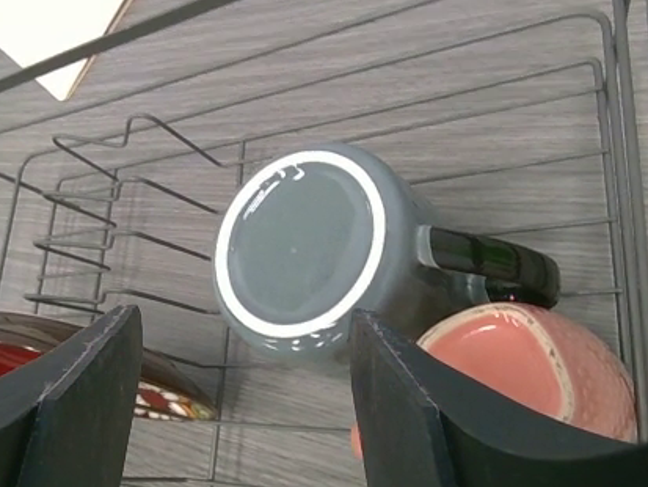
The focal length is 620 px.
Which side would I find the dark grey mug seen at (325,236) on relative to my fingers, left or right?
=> right
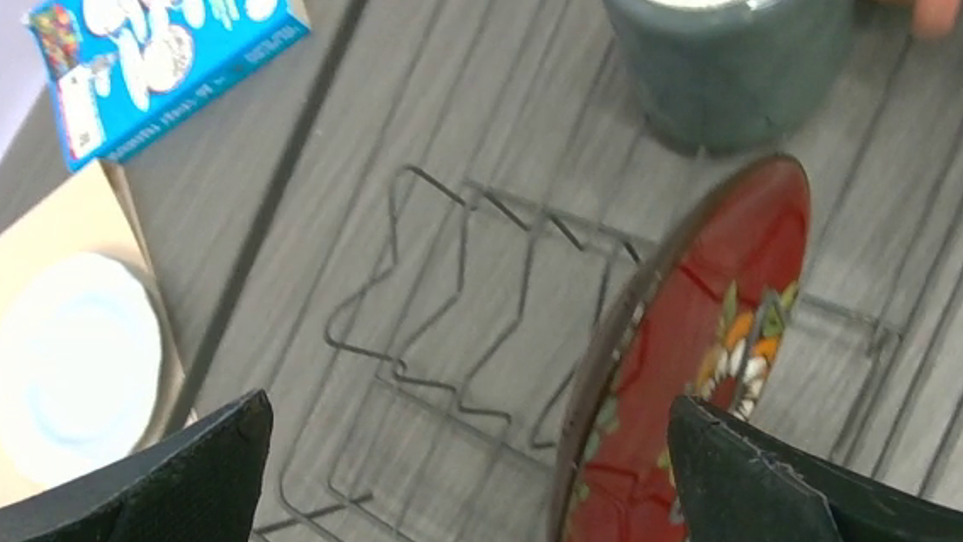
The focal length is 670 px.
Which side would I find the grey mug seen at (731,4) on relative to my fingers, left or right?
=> right
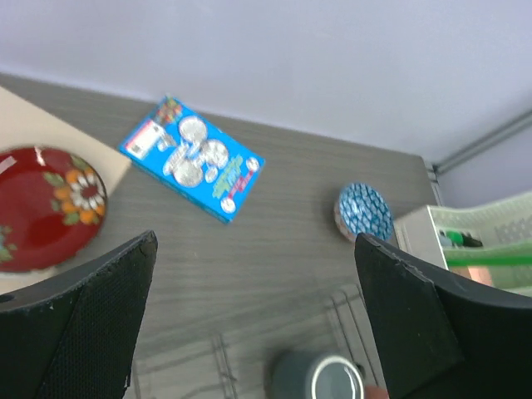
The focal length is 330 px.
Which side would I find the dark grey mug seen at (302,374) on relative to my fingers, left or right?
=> right
